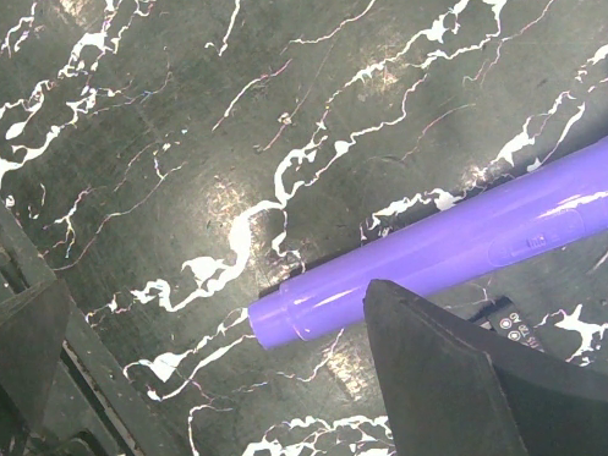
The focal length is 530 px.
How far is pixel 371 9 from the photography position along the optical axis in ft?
0.865

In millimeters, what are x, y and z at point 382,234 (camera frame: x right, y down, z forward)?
(38, 3, 274)

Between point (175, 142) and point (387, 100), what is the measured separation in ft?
0.365

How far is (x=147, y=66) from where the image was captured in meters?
0.279

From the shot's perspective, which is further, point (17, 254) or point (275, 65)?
point (17, 254)

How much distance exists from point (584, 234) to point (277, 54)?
160 millimetres

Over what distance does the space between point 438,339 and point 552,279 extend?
0.612ft

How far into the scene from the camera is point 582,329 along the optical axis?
0.882 ft

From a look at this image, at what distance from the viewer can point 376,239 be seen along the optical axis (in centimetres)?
26.2

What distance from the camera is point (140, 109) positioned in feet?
0.923

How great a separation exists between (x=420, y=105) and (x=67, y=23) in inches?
7.73

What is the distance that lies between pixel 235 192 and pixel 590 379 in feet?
0.710

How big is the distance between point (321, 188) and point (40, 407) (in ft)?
0.598

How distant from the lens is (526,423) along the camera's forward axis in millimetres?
77

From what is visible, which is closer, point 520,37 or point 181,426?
point 520,37

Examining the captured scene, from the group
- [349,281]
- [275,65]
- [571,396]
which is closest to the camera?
[571,396]

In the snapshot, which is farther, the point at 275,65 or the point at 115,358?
the point at 115,358

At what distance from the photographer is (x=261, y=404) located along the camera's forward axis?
29.1 cm

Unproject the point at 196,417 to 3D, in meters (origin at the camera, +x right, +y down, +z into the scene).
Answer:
(-0.062, 0.108, 0.297)

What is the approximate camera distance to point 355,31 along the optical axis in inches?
10.45

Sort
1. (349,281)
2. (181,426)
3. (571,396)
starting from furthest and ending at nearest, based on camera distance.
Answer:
(181,426) > (349,281) > (571,396)

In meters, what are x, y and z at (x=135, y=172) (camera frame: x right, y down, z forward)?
(-0.094, -0.031, 0.285)

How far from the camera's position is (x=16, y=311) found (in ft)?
0.348
